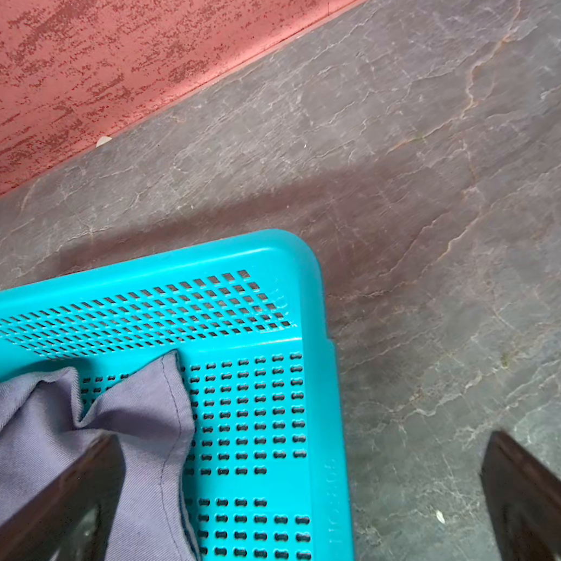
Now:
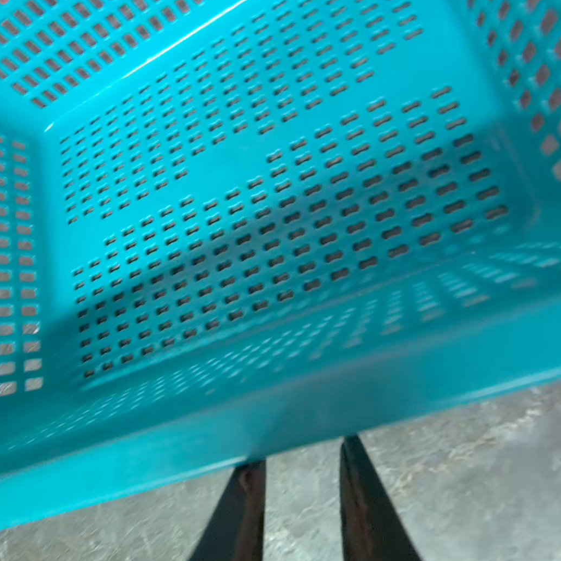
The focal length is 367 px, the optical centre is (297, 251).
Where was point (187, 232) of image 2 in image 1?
hidden
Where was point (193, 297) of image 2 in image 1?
hidden
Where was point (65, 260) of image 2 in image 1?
hidden
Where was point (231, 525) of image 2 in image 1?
on the gripper
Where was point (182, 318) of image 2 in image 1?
hidden
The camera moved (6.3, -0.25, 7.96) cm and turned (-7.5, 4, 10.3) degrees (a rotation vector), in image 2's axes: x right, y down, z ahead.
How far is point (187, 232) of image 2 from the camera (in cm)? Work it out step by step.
Match in image 1: hidden, so can't triangulate
Depth by eye ≈ 21.9 cm
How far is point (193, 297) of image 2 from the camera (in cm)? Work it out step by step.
Match in image 1: hidden, so can't triangulate
Depth by eye ≈ 20.8 cm
